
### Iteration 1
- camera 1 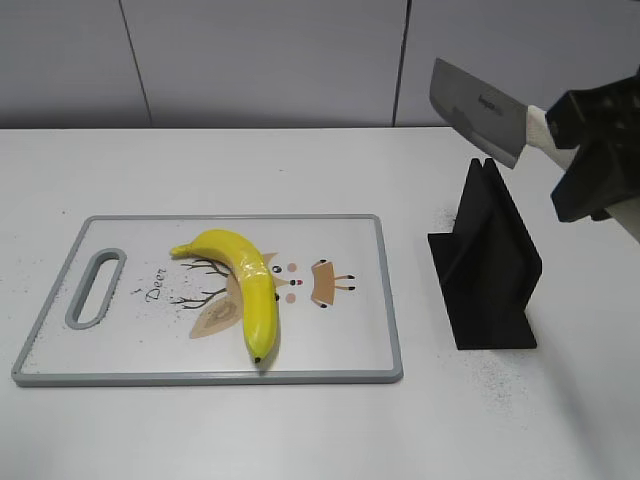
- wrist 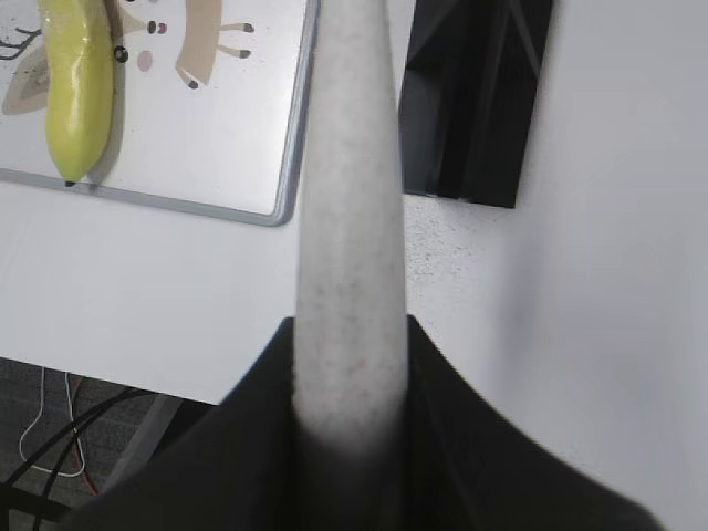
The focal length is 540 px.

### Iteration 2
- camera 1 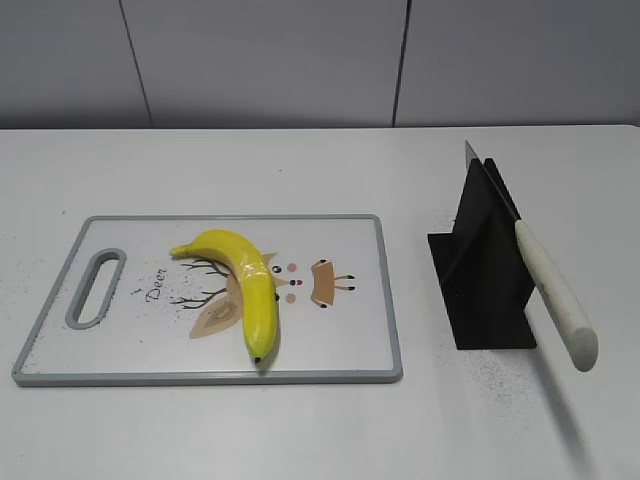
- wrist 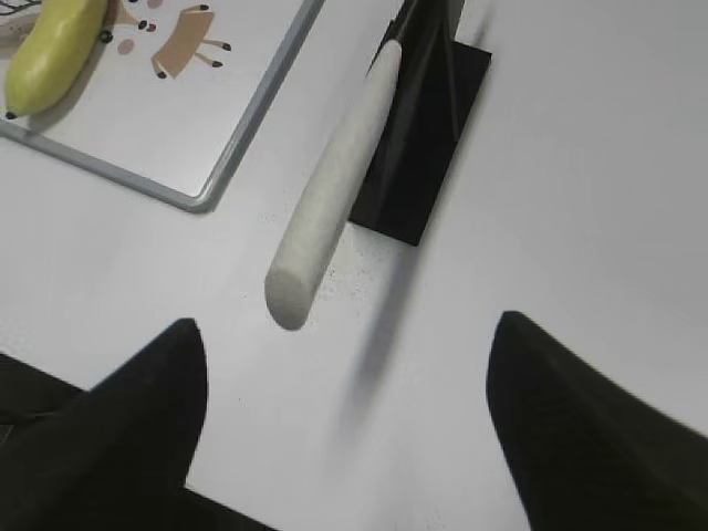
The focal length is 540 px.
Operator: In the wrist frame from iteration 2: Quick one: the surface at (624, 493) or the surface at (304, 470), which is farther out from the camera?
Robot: The surface at (304, 470)
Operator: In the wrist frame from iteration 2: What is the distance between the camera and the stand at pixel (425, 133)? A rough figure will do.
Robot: 36 cm
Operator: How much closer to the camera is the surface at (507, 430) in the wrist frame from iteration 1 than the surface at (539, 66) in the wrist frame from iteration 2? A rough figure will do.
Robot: 31 cm
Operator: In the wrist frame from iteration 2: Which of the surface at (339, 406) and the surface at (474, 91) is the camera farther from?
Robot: The surface at (474, 91)
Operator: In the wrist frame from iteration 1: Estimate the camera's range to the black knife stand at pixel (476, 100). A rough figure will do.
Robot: 21 cm
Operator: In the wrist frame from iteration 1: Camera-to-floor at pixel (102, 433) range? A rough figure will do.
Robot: 123 cm
